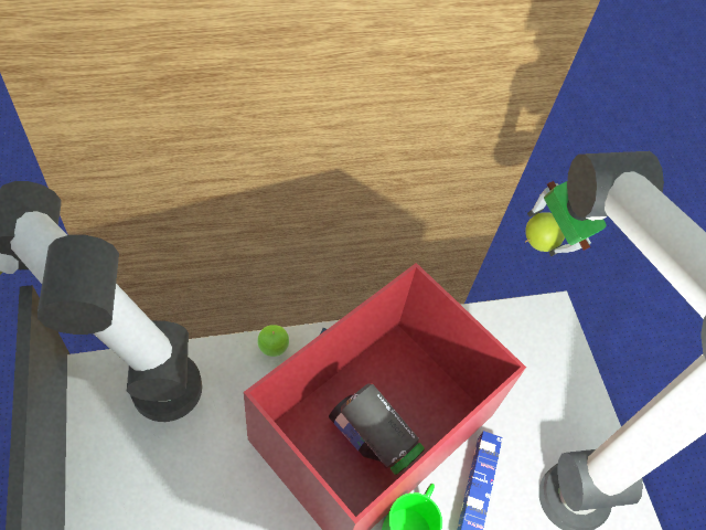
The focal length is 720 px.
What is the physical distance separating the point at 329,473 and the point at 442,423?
0.23m

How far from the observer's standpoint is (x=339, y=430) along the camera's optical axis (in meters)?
1.32

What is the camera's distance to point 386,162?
5.195 feet

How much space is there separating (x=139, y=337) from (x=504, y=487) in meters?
0.69

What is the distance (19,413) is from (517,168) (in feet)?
3.84

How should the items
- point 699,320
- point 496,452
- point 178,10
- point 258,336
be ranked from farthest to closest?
point 699,320, point 258,336, point 496,452, point 178,10

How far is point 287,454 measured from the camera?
3.665 feet

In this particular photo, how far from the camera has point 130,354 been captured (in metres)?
1.12

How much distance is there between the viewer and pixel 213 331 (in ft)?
6.84

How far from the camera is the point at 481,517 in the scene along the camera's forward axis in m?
1.22

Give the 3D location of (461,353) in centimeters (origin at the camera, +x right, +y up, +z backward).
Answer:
(19.8, -16.2, -131.5)

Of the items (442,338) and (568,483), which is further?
(442,338)

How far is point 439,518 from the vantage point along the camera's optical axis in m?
1.17

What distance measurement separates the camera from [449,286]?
212.7cm

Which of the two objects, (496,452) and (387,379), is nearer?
(496,452)

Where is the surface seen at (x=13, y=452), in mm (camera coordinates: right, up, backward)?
(-479, -264, -1019)

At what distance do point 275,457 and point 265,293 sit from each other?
0.80 m

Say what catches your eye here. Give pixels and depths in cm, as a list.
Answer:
- mug (415, 512): 125.4 cm
- jar (382, 428): 119.3 cm
